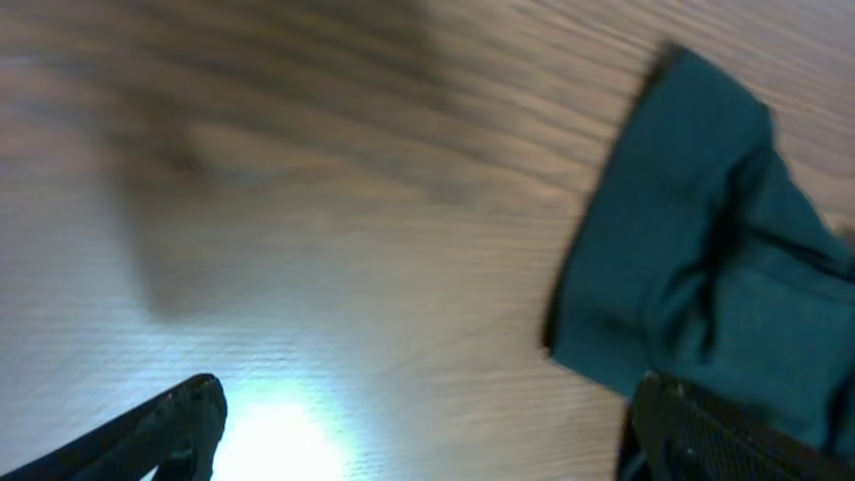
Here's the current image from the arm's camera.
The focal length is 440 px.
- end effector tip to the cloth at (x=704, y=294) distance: 8.6 inches
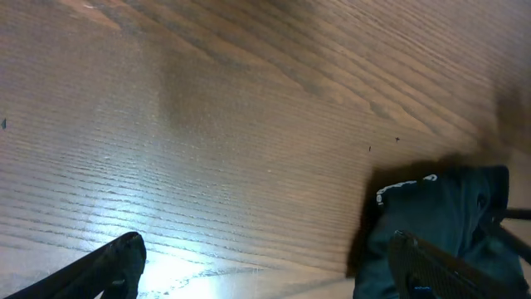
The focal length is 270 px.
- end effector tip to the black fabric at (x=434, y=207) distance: 10.0 inches
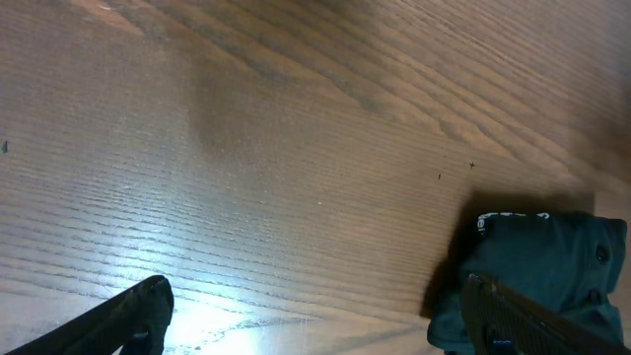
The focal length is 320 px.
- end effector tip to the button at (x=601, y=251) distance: 13.5 inches
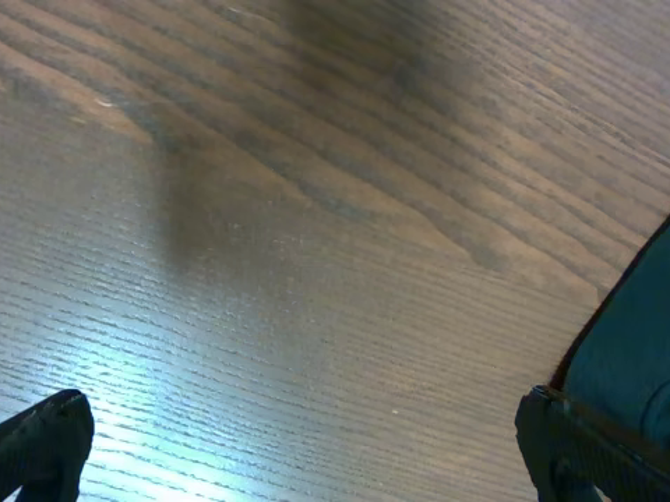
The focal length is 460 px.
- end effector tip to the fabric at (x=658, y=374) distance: 10.0 inches
